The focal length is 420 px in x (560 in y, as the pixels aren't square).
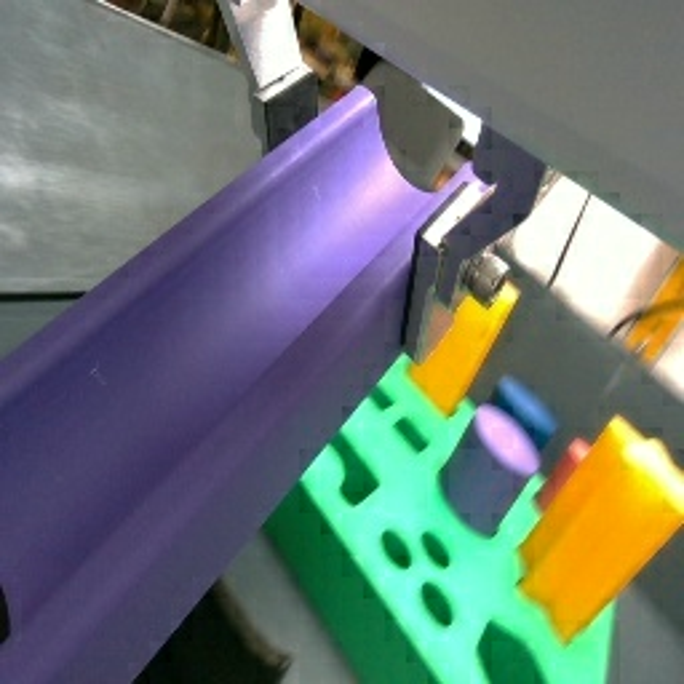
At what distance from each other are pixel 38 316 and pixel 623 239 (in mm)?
636

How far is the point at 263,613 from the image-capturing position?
9.60 inches

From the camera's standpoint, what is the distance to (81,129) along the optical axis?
35.7cm

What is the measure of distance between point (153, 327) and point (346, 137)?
0.082 metres

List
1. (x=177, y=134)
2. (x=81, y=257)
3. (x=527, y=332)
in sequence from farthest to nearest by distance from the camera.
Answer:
(x=527, y=332)
(x=177, y=134)
(x=81, y=257)

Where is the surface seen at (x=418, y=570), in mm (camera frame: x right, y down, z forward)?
(50, 103, 248)

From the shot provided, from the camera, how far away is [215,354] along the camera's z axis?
11.7cm

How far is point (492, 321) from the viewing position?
0.347m

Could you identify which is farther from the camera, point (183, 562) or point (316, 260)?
point (316, 260)

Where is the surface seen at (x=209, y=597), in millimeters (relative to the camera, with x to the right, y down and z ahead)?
(-53, 82, 177)

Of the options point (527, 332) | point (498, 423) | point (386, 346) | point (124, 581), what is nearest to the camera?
point (124, 581)

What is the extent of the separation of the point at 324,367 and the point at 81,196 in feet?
1.111

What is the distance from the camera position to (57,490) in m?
0.099

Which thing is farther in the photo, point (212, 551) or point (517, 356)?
point (517, 356)

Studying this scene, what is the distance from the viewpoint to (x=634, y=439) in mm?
250

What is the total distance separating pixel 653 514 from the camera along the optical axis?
0.227 meters

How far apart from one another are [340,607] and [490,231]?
20.0 centimetres

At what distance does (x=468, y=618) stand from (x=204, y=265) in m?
0.217

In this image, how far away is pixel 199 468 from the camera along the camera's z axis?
0.091 meters

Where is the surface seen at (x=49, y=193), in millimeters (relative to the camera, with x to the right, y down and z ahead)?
(-229, -90, 332)

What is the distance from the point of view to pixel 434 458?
1.092 feet

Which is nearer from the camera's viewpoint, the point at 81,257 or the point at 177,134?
the point at 81,257

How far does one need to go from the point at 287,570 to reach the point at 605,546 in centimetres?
19.3
